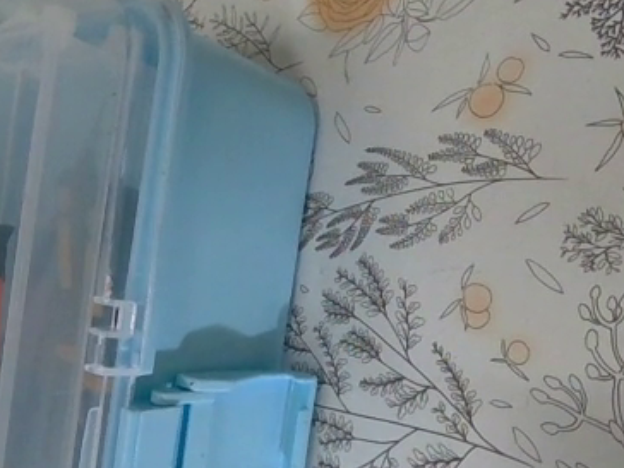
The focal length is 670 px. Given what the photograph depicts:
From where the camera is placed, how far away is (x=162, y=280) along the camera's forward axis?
189 millimetres

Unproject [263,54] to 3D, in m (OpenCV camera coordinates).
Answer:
(-0.019, -0.071, 0.271)

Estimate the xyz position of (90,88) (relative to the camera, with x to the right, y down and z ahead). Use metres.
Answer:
(-0.059, -0.038, 0.183)

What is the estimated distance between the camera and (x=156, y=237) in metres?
0.182

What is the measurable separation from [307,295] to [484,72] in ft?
0.318

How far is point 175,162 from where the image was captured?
18.9 centimetres

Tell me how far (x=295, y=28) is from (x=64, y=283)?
0.137m

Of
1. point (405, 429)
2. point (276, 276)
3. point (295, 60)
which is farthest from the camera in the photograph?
point (295, 60)

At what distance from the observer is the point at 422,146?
21.7cm

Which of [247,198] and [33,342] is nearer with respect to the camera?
[33,342]

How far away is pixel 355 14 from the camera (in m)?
0.242

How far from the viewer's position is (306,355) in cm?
23.8

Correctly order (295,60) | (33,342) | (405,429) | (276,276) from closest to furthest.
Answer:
(33,342) < (405,429) < (276,276) < (295,60)

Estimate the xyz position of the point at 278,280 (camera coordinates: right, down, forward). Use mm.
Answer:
(-11, 16, 233)

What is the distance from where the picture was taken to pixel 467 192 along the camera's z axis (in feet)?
0.669

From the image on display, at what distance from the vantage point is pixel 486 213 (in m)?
0.199

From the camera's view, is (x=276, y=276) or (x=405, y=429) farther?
(x=276, y=276)

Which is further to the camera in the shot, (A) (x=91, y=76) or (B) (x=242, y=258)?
(B) (x=242, y=258)

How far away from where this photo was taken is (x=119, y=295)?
18.0 cm

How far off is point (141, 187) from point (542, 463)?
13.3cm

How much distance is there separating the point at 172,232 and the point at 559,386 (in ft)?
0.378

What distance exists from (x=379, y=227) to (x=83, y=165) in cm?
9.5

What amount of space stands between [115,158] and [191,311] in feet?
0.161
